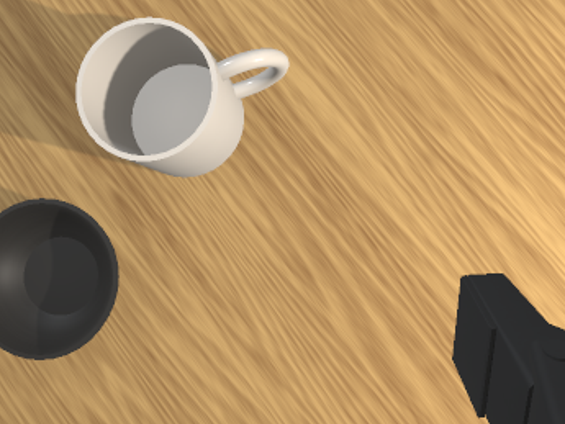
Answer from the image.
Operator: My fingers vs the bowl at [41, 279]: how far apart, left to right (cm)?
Robot: Left by 12.1 cm.
Operator: Along the gripper's forward direction, how far do the fingertips have left to the mug (cm)?
Robot: 31.9 cm.
Operator: distance gripper fingertips→the point at [5, 347] (cm)?
Robot: 32.2 cm.
Operator: Is the pointing axis of your fingers within 2.5 cm of the mug? Reply YES or NO.
Robot: NO.
Operator: What distance along the pointing axis separates the jaws from the bowl (cm)?
Robot: 27.3 cm.
